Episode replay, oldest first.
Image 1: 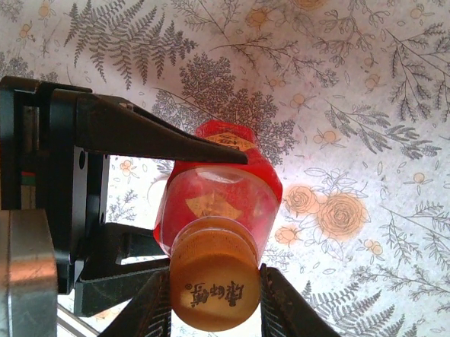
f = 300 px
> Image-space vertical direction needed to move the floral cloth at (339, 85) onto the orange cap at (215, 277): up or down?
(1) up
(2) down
(2)
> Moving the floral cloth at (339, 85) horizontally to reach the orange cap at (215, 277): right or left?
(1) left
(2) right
(1)
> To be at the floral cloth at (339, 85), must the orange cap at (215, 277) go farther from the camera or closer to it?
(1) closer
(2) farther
(2)
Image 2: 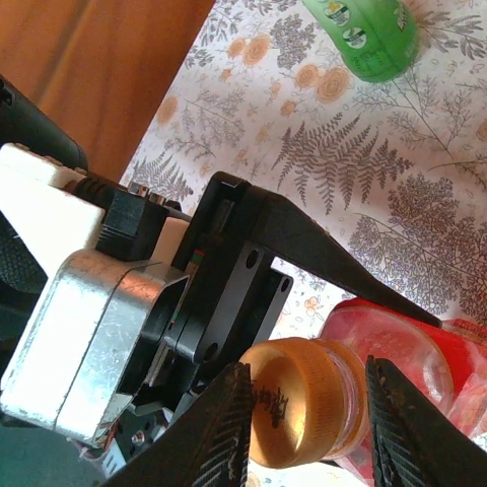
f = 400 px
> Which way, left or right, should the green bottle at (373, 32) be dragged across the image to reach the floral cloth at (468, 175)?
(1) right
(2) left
(1)
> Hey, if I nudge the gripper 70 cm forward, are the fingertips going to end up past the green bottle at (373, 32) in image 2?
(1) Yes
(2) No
(1)
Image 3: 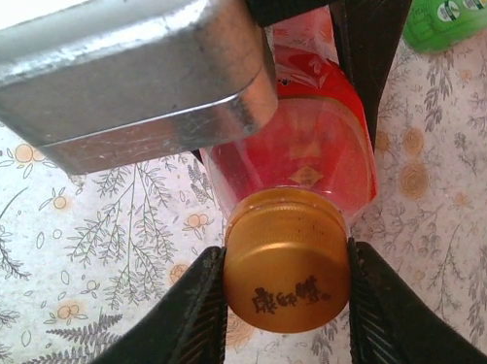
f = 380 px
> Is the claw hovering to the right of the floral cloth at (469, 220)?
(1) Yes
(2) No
(2)
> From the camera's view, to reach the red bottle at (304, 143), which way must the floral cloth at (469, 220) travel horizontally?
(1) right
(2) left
(2)
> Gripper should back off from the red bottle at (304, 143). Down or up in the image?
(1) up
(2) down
(2)
